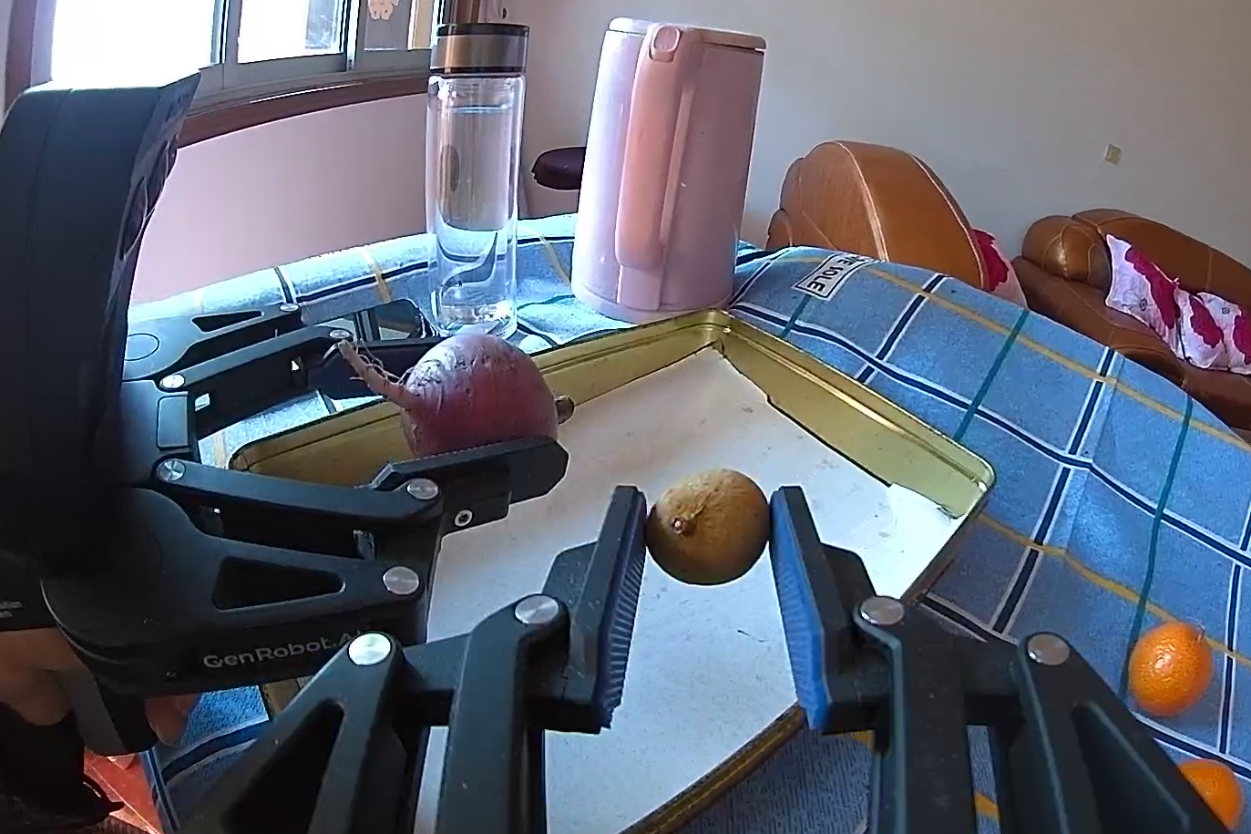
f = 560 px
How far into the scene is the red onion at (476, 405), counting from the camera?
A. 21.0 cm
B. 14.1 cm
B.
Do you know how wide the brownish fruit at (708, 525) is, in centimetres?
2.7 cm.
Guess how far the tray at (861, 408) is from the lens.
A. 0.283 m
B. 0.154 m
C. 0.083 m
A.
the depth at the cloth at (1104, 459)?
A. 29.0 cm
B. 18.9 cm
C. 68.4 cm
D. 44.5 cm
A.
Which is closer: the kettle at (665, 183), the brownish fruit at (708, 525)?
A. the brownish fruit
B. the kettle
A.
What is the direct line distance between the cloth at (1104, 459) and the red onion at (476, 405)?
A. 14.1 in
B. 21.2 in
A.
